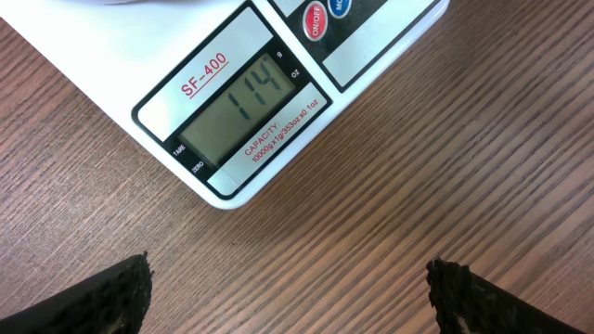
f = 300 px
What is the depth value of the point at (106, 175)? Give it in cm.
~14.5 cm.

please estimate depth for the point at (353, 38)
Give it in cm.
~13.3 cm.

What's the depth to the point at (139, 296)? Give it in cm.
~9.0 cm.

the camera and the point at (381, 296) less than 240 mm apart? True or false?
True.

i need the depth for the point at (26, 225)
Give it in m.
~0.143 m.

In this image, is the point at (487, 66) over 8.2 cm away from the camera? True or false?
True.

